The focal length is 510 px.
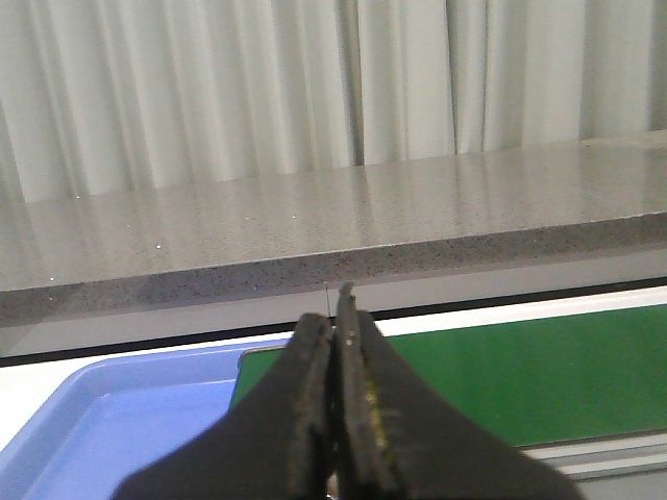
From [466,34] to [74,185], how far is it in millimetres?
899

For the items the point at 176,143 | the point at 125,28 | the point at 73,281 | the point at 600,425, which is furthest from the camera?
the point at 176,143

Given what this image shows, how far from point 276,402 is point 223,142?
108.0 cm

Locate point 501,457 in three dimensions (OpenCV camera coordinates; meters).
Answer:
(0.021, 0.029, 0.065)

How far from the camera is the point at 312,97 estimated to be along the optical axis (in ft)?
3.590

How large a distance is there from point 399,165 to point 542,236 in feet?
1.815

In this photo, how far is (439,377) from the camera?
0.377 m

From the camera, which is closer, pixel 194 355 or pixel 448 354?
pixel 448 354

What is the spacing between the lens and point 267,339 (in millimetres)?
612

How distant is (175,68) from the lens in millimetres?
1053

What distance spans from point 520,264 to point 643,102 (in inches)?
31.13

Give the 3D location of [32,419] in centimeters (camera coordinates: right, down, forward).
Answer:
(-26.1, 16.7, 44.6)

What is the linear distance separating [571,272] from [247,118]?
2.393 feet

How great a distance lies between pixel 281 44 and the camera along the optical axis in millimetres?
1052

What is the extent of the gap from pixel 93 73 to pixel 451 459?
1.153 meters

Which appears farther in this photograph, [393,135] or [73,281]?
[393,135]

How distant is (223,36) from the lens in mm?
1037

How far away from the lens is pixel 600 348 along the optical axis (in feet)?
1.284

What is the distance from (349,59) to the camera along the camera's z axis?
108.9 cm

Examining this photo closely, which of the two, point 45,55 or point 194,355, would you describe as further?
point 45,55

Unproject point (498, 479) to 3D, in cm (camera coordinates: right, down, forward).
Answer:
(1.9, 3.0, 6.0)

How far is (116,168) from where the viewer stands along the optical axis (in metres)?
1.113

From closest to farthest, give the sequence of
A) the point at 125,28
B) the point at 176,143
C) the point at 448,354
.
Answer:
the point at 448,354
the point at 125,28
the point at 176,143
